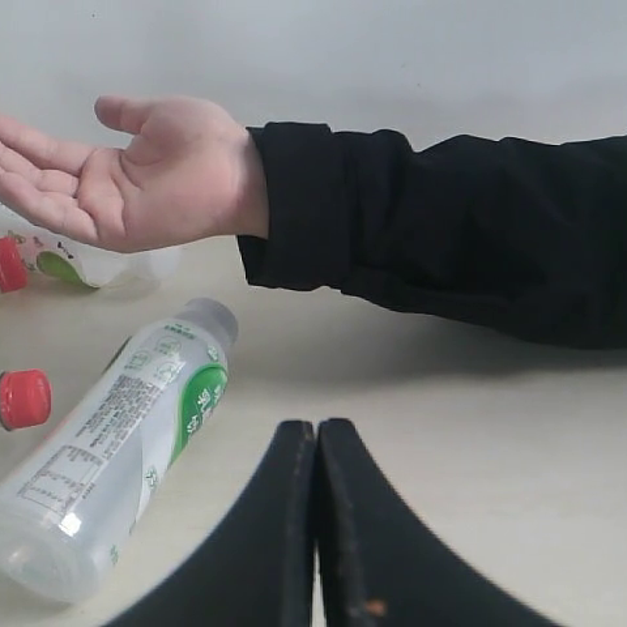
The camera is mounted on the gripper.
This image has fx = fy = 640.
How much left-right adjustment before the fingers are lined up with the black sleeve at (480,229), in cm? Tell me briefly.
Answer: Maybe 8 cm right.
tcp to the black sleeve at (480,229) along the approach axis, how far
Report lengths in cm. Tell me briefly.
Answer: The black sleeve at (480,229): 20 cm.
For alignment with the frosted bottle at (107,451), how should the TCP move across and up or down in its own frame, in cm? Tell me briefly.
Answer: The gripper should go 9 cm left and 9 cm down.
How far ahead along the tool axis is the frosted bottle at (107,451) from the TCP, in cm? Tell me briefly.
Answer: Still 14 cm.
